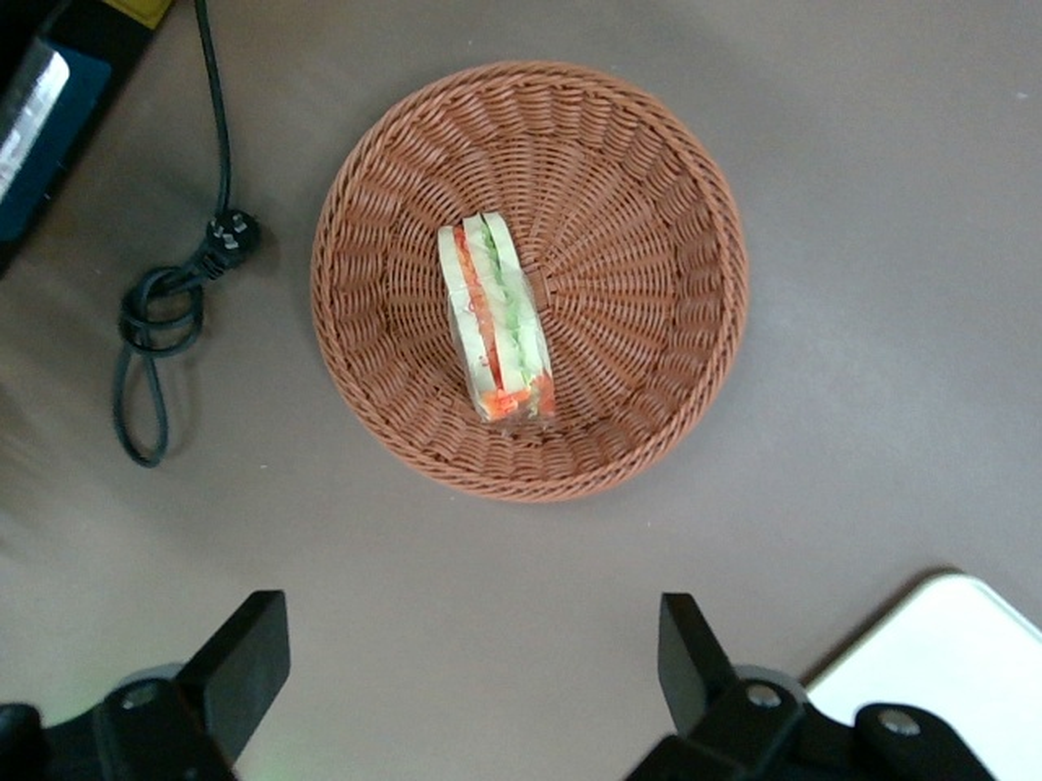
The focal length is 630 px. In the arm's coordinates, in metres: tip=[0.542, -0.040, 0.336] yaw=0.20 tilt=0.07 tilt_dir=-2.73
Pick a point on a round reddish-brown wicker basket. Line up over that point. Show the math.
Round reddish-brown wicker basket: pixel (612, 199)
Spot straight below the gripper: (531, 412)
Error right in the picture ~ 0.055 m
Error up in the picture ~ 0.139 m
Picture right, in the arm's axes = (cos(yaw), sin(yaw)) = (cos(0.20), sin(0.20)) = (0.980, 0.199)
Picture up, in the arm's axes = (-sin(yaw), cos(yaw)) = (-0.199, 0.980)
Move = error right * picture right + error up * picture up = 0.055 * (0.980, 0.199) + 0.139 * (-0.199, 0.980) = (0.026, 0.147) m
New position = tip + move = (0.542, -0.040) + (0.026, 0.147) = (0.568, 0.107) m
Distance to move = sqrt(0.026**2 + 0.147**2) = 0.149 m
Lined up before moving (within 0.02 m)? 0.149 >= 0.02, so no
